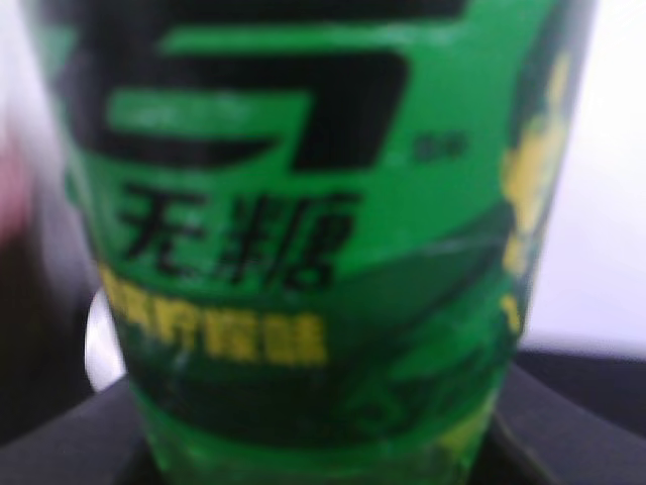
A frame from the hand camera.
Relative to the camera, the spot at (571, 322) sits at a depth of 12 inches.
